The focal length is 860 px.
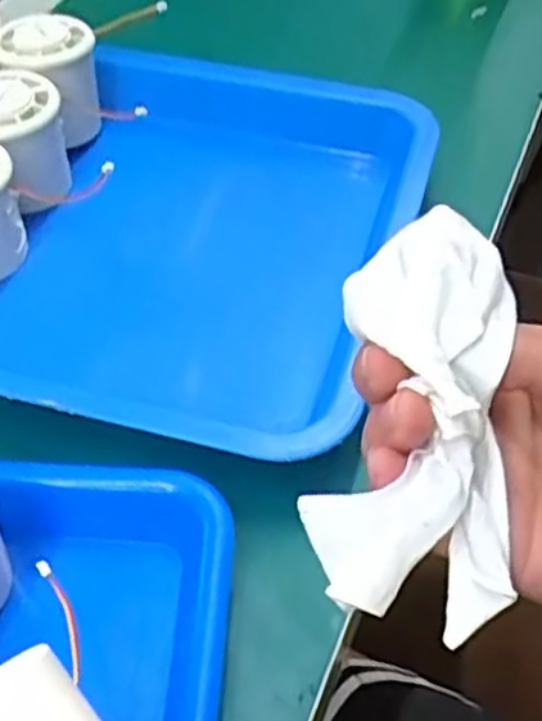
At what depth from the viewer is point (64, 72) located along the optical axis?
48.1cm

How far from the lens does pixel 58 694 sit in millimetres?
158

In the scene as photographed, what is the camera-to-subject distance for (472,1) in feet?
2.087

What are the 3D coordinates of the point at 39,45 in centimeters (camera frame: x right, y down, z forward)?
(-12.7, -17.2, 48.3)

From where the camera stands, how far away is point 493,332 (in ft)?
0.800

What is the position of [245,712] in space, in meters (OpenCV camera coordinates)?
(-0.009, 0.131, 0.311)

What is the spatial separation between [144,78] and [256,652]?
1.126 feet

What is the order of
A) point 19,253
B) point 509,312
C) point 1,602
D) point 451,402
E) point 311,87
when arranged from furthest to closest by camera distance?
point 311,87 → point 19,253 → point 1,602 → point 509,312 → point 451,402

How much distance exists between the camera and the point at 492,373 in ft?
0.794

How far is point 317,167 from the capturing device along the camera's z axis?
0.520 m

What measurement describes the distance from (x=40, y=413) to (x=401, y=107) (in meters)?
0.270

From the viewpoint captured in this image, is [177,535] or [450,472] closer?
[450,472]

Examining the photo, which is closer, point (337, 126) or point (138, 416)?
point (138, 416)

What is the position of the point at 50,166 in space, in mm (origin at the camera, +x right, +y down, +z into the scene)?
(-120, -105, 476)

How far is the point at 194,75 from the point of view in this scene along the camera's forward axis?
51.6cm

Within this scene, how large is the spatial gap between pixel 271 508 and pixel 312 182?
0.233 metres

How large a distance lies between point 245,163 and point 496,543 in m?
0.336

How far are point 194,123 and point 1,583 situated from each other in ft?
0.976

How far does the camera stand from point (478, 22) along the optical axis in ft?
2.084

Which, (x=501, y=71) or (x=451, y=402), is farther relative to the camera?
(x=501, y=71)

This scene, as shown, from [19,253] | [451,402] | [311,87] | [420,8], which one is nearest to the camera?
[451,402]

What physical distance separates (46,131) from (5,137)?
0.097 ft

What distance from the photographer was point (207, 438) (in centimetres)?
35.0
